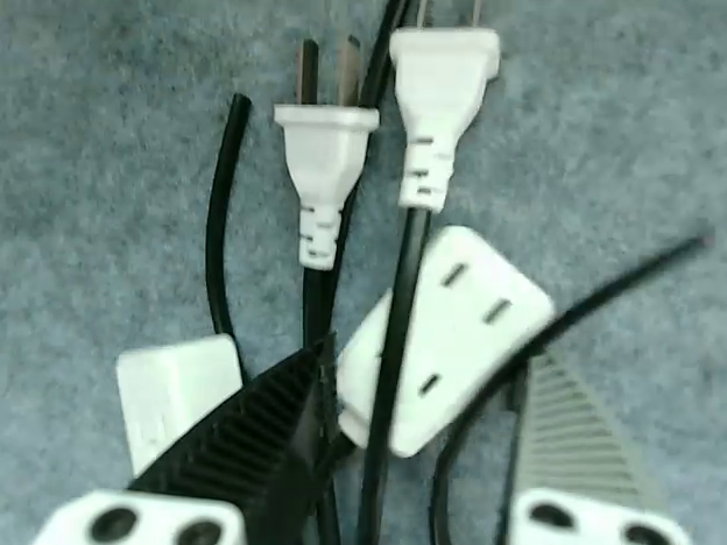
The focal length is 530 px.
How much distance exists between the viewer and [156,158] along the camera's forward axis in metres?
0.142

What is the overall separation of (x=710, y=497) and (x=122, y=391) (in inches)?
5.67

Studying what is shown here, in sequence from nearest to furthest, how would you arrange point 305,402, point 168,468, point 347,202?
point 168,468
point 305,402
point 347,202

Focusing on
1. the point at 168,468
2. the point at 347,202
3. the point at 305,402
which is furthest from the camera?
the point at 347,202

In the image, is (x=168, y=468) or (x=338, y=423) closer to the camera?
(x=168, y=468)

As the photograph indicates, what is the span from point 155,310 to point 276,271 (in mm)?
37

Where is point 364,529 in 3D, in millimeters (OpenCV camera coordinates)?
(0, 61, 126)

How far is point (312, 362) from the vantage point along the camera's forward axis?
120 mm

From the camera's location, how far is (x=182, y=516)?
73mm

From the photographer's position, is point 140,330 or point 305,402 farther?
point 140,330

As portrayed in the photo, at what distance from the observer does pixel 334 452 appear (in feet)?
0.421

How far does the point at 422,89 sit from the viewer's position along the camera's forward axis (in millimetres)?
115

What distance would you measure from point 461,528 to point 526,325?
2.30 inches

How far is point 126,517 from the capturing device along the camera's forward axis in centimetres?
7.4

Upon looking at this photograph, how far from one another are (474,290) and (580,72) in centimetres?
5.5

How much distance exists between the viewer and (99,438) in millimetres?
155

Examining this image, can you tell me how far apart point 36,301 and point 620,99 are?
0.163 metres

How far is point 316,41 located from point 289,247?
0.052 metres

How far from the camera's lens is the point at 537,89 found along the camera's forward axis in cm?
12.2

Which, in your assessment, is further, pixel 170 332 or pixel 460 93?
pixel 170 332

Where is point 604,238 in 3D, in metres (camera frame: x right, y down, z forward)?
(0.055, -0.008, 0.123)

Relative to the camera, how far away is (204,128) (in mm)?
139

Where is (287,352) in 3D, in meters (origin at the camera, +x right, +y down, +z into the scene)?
(-0.021, 0.022, 0.143)
